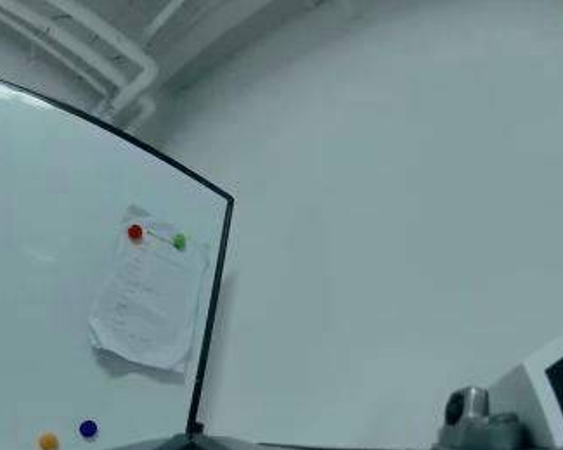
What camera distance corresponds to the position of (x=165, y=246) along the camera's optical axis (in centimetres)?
50.0

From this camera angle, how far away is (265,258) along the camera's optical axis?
0.796 metres

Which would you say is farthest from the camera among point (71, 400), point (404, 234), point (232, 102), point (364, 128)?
point (232, 102)

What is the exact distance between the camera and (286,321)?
0.654m

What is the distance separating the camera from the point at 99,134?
472 millimetres

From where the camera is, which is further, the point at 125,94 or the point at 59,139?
the point at 125,94

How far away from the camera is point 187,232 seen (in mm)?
559

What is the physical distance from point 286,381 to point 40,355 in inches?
20.85

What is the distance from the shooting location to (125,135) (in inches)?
20.57

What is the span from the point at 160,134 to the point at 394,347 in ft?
6.328

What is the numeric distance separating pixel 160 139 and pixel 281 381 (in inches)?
71.24

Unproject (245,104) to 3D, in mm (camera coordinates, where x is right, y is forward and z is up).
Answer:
(-157, 1386, 627)

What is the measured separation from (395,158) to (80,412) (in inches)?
37.71

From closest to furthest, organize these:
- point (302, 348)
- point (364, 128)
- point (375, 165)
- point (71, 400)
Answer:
1. point (71, 400)
2. point (302, 348)
3. point (375, 165)
4. point (364, 128)

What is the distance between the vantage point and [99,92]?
4.631ft

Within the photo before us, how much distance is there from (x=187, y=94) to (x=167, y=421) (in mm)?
2213

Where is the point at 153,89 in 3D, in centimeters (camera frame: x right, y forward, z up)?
(-90.5, 190.1, 113.1)

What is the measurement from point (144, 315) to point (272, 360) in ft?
1.161

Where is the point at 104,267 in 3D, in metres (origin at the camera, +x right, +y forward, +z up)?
(-0.302, 0.381, -0.060)

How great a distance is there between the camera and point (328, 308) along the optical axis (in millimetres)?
632

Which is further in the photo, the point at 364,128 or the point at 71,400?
the point at 364,128

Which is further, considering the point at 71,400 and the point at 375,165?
the point at 375,165

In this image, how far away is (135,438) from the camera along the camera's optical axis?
0.302 m
